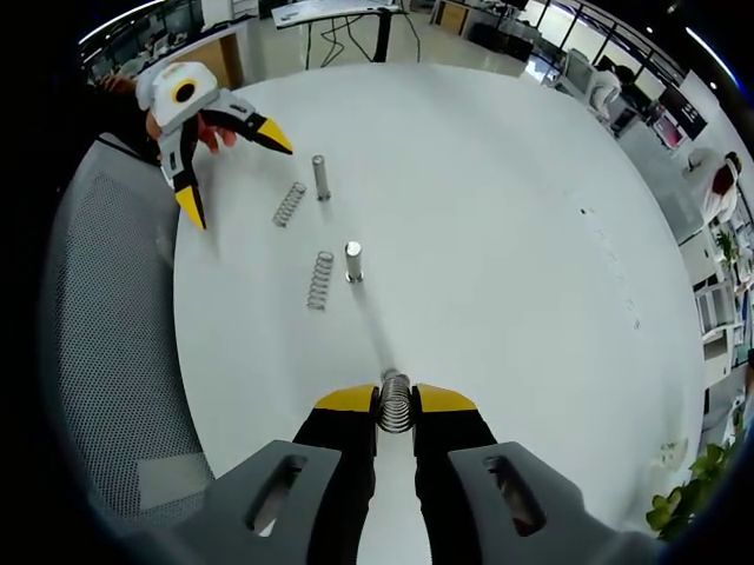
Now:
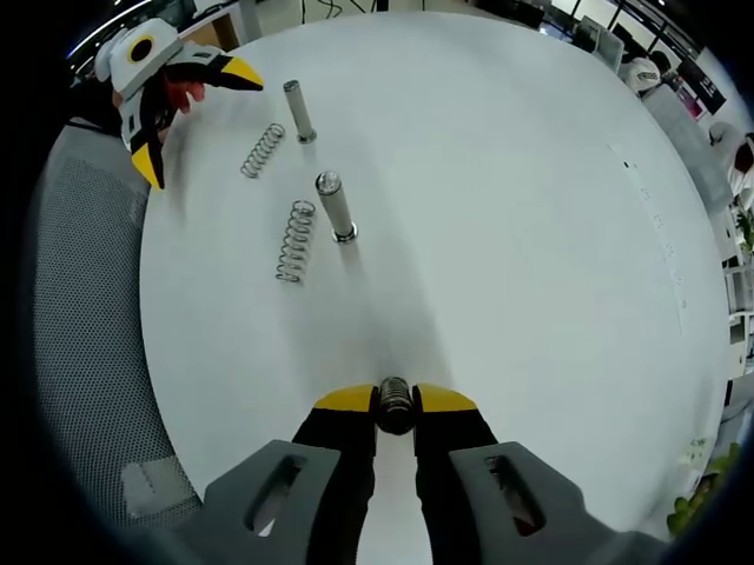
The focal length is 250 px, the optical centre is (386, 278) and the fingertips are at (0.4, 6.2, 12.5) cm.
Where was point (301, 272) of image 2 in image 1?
[324, 302]
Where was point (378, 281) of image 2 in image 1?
[383, 312]
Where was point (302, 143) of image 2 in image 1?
[320, 200]
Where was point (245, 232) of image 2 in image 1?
[278, 270]
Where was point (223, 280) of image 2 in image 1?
[260, 306]
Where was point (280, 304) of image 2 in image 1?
[309, 325]
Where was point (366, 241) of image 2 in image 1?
[372, 282]
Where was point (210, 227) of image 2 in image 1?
[246, 263]
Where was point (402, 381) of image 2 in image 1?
[405, 380]
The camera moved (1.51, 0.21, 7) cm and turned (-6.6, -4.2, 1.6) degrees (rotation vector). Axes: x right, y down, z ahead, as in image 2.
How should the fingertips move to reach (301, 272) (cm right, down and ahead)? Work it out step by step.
Match in image 1: (324, 302)
Lens distortion: small
Without the rotation = (324, 302) rotated by (6.6, 4.2, -1.6) degrees = (344, 274)
Parallax in x = 344 - 301 = 43 px
Pixels from centre = 344 - 386 = -42 px
Depth = (focal length · move right - pixels from centre · move ahead) / parallax = (250 · 1.51 - (-42) · 7) / 43 = (377.5 - (-294)) / 43 = 671.5 / 43 = 15.6 cm
Right of the camera ≈ -5.5 cm
Down from the camera ≈ -0.4 cm
From the fingertips = (right, down, depth) - fingertips = (-5.5, -0.4, 15.6) - (0.4, 6.2, 12.5) = (-5.9, -6.6, 3.1) cm
Is that point where the fingertips would close? no
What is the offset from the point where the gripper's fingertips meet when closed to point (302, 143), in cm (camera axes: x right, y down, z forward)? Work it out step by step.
Match in image 1: (320, 200)
Lens distortion: too large to triangulate
Depth ≈ 17.9 cm
Right of the camera ≈ -7.1 cm
Down from the camera ≈ -11.4 cm
From the fingertips = (right, down, depth) - fingertips = (-7.1, -11.4, 17.9) - (0.4, 6.2, 12.5) = (-7.5, -17.6, 5.4) cm
Is that point where the fingertips would close? no
